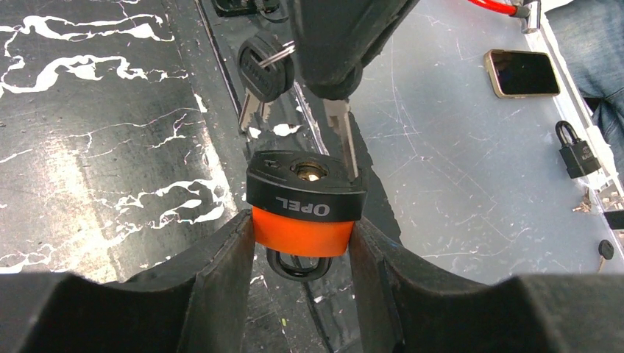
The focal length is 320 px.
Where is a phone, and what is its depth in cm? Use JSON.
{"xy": [521, 70], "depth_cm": 48.4}
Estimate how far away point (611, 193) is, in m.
0.518
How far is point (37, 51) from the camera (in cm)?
25.1
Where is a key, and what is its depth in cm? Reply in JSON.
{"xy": [336, 107], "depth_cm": 10.2}
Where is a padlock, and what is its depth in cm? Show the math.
Position in the image: (581, 162)
Edges: (560, 121), (587, 174)
Size in pixels = √((587 - 560)² + (174 - 121)²) = 59 px
True size ≈ 9.2 cm
Distance from the camera = focal length · true size / size in pixels = 320 · 9.2 / 59 = 49.9 cm
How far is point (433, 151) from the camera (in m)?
0.388
